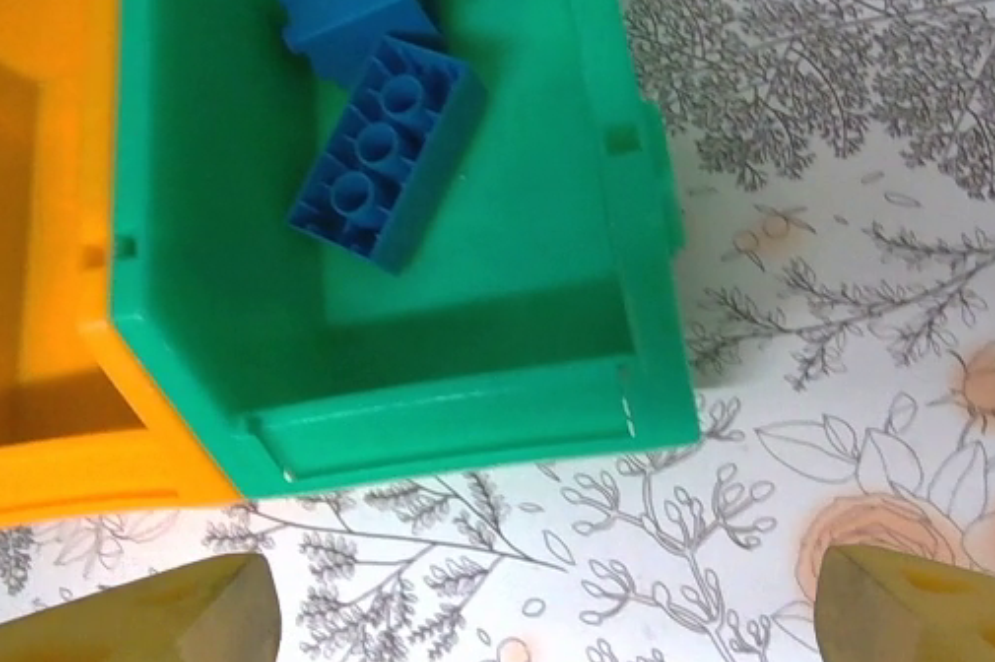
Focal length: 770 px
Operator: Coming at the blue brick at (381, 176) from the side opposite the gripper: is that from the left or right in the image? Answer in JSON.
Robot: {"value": "left"}
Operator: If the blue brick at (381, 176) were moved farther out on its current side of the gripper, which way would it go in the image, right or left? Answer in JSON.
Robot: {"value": "left"}
